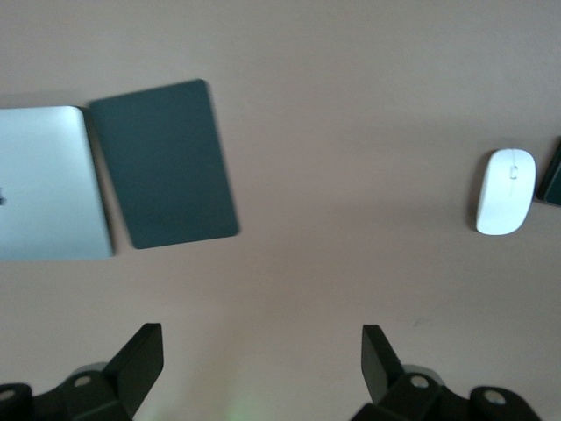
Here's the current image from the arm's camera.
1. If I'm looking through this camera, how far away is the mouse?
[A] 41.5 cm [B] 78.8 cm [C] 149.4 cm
A
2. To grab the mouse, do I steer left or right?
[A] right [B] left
A
